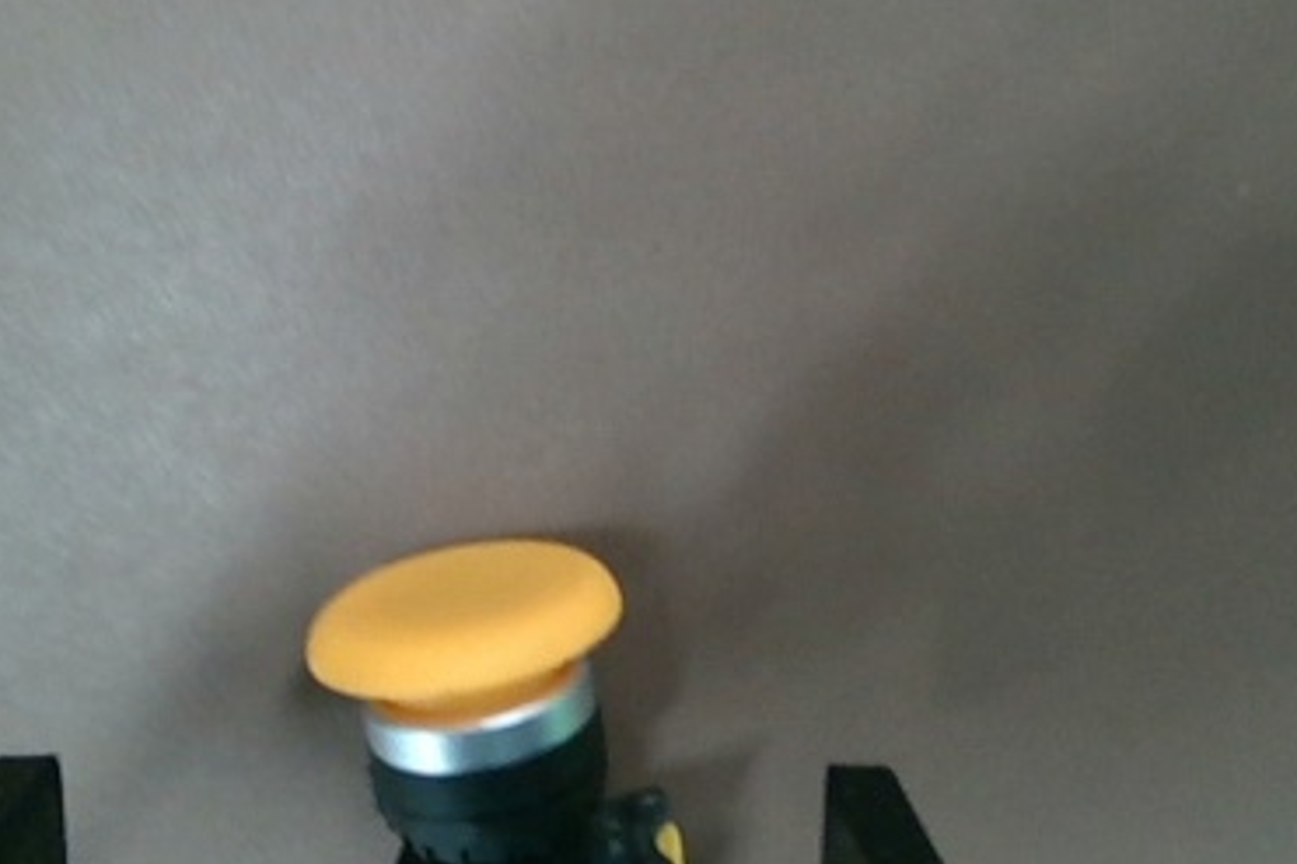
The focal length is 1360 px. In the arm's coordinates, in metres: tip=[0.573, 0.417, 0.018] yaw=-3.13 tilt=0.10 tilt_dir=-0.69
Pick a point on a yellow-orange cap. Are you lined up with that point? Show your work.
Yellow-orange cap: pixel (480, 624)
Where the gripper would land: (457, 805)
Offset right in the image: about 0.004 m
Offset up in the image: about 0.025 m
Image right, in the arm's axes = (cos(yaw), sin(yaw)) = (cos(-3.13), sin(-3.13)) = (-1.000, -0.012)
Image up, in the arm's axes = (-sin(yaw), cos(yaw)) = (0.012, -1.000)
Move = offset right * image right + offset up * image up = 0.004 * (-1.000, -0.012) + 0.025 * (0.012, -1.000) = (-0.004, -0.025) m
New position = tip + move = (0.573, 0.417) + (-0.004, -0.025) = (0.569, 0.392) m
Length of the move = sqrt((-0.004)^2 + (-0.025)^2) = 0.025 m
Lined up (within 0.02 m)? 0.025 >= 0.02, so no
